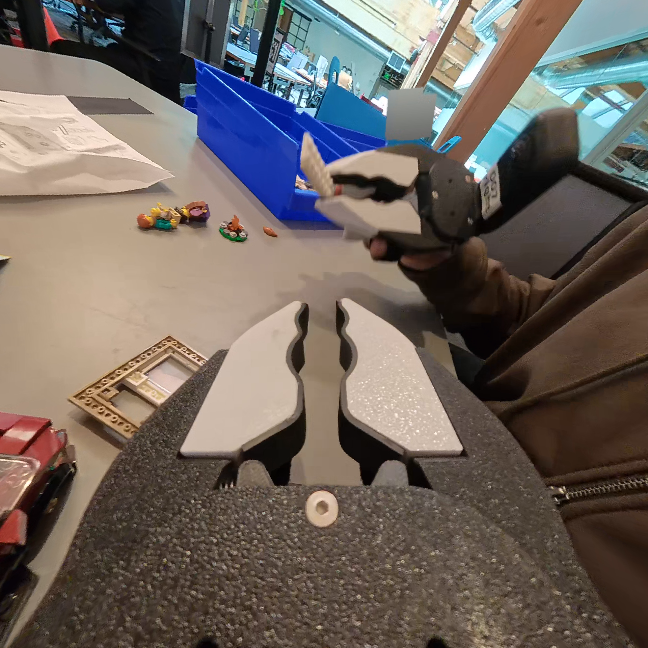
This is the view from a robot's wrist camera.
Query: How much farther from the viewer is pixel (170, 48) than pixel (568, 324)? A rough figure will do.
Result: About 117 cm
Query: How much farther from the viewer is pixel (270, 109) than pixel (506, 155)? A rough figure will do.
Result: About 33 cm
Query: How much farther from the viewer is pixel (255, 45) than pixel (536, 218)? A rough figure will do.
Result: About 339 cm
